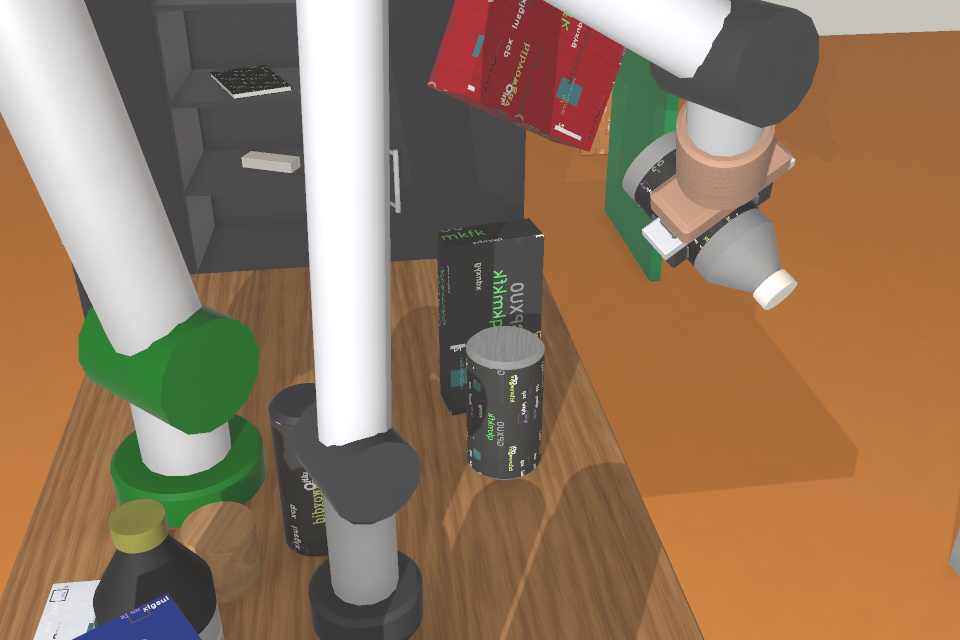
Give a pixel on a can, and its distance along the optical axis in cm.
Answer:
[504, 402], 80.1 cm

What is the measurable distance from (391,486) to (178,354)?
20.9 centimetres

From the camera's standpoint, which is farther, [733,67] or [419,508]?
[419,508]

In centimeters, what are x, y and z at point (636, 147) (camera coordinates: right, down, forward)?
(45.6, -50.2, 283.2)

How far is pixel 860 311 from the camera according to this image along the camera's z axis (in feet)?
8.710

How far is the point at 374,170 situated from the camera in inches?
20.82

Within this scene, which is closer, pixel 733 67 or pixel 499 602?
pixel 733 67

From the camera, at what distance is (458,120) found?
2.120m

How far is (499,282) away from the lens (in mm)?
874

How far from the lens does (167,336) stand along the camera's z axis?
72.7 centimetres

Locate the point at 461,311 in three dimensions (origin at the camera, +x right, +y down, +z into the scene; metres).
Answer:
(-0.017, -0.008, 0.876)

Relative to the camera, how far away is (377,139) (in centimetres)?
52.3

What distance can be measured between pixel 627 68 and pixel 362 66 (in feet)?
8.181

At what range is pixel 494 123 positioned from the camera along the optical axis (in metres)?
2.181

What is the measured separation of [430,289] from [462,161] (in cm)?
106.9

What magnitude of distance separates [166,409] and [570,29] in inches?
22.50

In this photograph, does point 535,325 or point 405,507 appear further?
point 535,325

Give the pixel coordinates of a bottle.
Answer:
[155, 570]

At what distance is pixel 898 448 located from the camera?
212.7 cm
